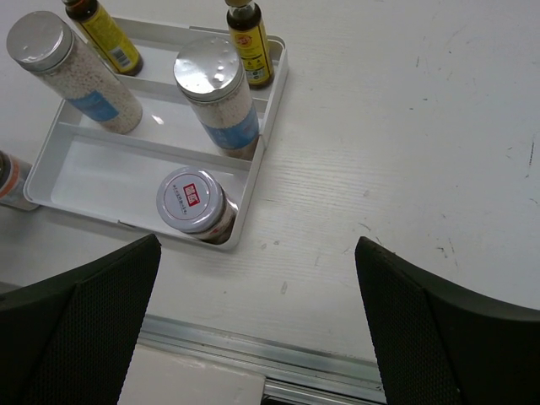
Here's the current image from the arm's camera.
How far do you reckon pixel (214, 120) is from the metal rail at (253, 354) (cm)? 24.8 cm
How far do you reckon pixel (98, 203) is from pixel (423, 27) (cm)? 48.4 cm
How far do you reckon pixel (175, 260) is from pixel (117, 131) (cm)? 19.0 cm
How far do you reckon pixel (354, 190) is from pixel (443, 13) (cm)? 27.8 cm
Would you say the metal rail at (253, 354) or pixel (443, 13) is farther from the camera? pixel (443, 13)
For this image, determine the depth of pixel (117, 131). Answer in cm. 43.3 cm
